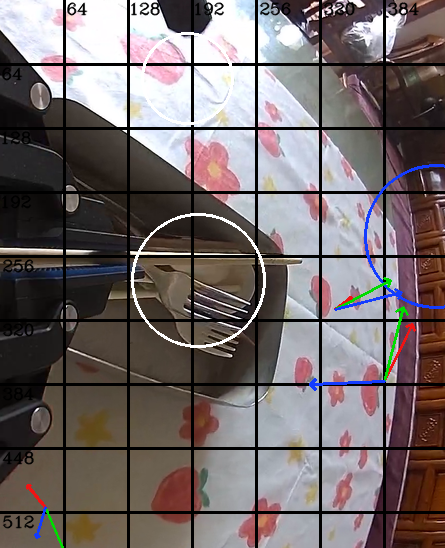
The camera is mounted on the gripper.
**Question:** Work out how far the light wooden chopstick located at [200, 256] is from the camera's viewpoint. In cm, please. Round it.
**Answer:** Approx. 15 cm.

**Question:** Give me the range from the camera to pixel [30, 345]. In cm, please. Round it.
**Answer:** Approx. 6 cm.

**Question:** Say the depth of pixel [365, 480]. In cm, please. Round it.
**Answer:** Approx. 39 cm.

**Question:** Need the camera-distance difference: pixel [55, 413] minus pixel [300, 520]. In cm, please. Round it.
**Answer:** Approx. -12 cm.

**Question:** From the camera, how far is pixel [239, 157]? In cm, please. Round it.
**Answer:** Approx. 33 cm.

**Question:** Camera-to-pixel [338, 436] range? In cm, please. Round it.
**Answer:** Approx. 36 cm.

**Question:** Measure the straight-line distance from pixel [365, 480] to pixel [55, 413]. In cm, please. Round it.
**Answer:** Approx. 46 cm.

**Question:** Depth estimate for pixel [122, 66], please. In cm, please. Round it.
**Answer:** Approx. 24 cm.

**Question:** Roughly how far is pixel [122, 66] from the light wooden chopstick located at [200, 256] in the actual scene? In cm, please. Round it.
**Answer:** Approx. 22 cm.

